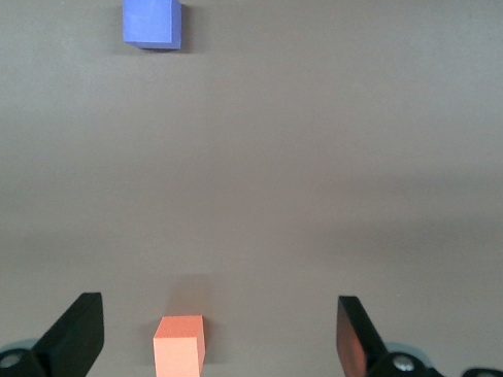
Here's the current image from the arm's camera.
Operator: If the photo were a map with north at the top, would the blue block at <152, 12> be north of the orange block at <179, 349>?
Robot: yes
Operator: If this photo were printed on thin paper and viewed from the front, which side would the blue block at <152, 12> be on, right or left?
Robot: left
